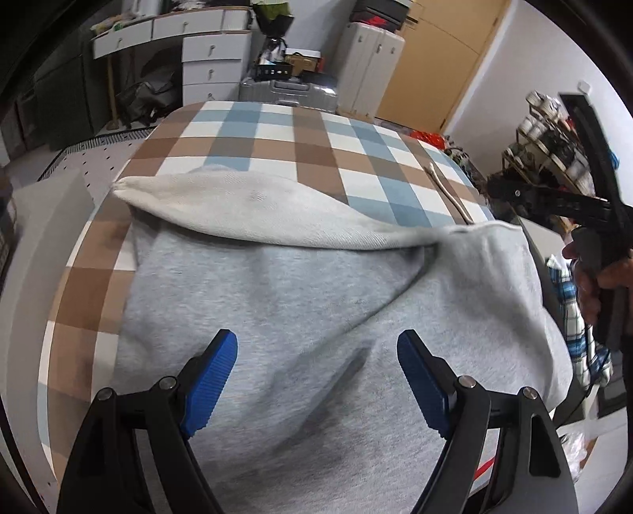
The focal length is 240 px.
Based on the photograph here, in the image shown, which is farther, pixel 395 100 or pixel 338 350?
pixel 395 100

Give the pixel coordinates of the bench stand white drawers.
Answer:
[214,59]

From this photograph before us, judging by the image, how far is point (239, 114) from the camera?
1.299 ft

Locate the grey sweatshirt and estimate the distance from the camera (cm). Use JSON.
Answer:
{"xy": [317, 301], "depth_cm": 17.9}

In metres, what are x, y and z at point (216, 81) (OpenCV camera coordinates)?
(-0.540, -1.026, 0.942)

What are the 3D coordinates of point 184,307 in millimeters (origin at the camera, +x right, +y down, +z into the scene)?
(-92, 26, 152)

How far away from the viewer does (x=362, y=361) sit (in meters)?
0.148

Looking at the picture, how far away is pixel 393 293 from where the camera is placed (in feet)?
0.656

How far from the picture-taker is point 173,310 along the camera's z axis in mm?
149

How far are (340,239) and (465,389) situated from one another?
6.17 inches

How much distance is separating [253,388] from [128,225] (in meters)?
0.223

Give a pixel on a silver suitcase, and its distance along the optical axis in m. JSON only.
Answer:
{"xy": [289, 89], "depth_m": 0.902}

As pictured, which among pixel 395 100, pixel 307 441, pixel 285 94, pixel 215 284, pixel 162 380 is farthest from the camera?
pixel 395 100

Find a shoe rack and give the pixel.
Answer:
(550, 146)

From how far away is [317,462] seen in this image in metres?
0.108

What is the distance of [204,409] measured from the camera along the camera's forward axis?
0.236ft

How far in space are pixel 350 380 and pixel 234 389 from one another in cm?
7.2

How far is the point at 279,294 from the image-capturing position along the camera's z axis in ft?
0.571

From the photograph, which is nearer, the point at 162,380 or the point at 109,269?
the point at 162,380

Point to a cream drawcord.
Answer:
[447, 190]

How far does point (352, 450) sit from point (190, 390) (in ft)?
0.334

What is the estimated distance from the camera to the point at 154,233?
184mm
